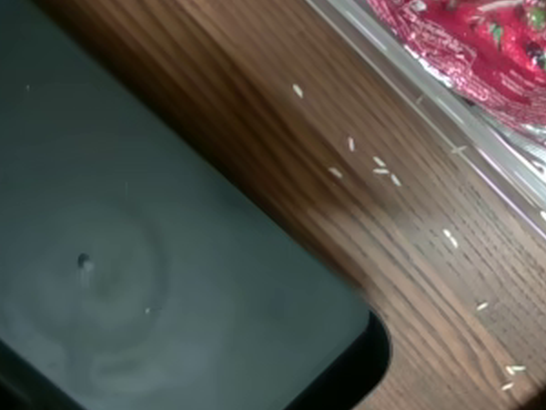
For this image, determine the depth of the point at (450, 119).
0.266 meters
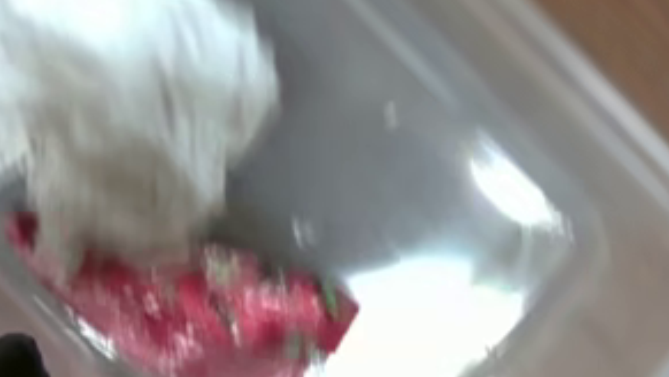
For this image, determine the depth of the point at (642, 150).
0.328 meters
